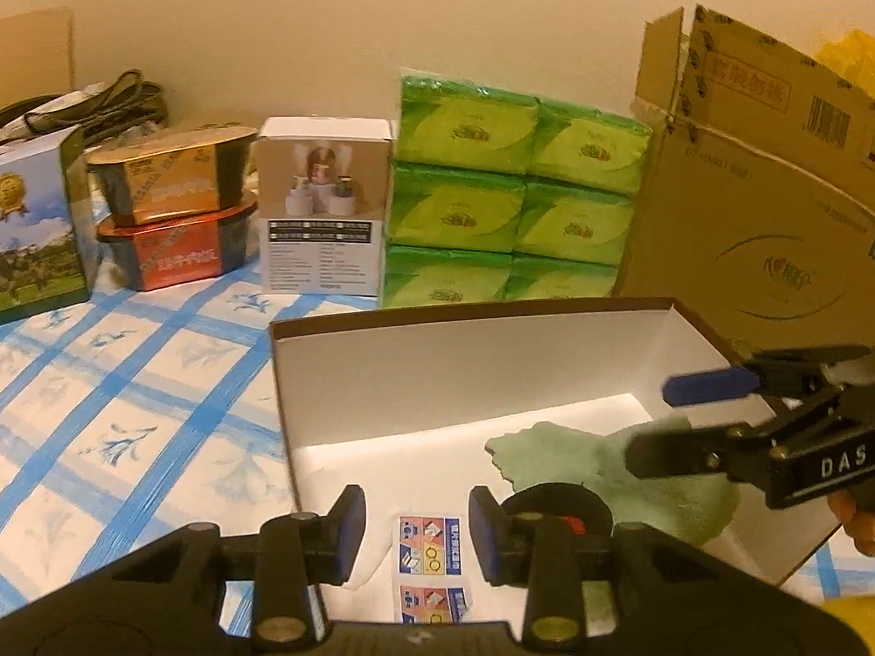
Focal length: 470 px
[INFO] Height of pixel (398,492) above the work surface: 0.000 metres.
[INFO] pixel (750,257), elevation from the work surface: 0.153 metres.
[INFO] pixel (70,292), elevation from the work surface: 0.016 metres.
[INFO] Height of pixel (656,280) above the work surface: 0.082 metres.
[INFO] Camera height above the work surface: 0.274 metres.
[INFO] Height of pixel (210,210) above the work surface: 0.086 metres.
